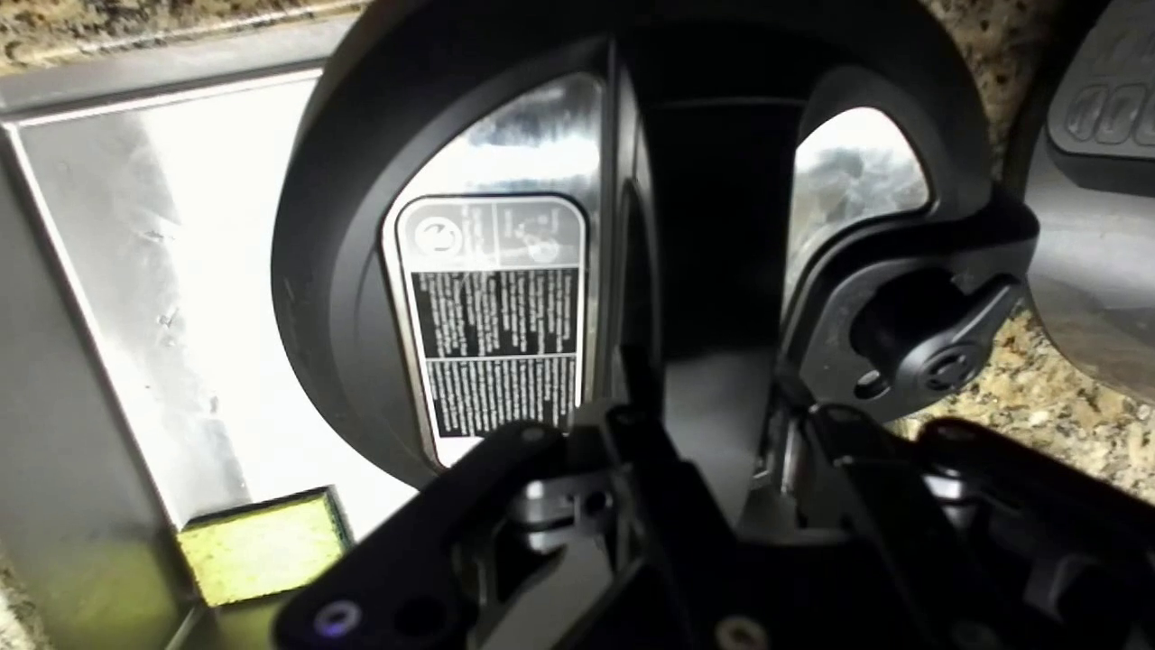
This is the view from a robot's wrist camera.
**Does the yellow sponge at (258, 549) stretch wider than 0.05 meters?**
Yes

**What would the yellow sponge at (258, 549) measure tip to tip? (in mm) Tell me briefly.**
The actual length of the yellow sponge at (258, 549) is close to 122 millimeters.

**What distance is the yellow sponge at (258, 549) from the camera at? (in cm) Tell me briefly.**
The range from the camera to the yellow sponge at (258, 549) is 52.7 centimeters.

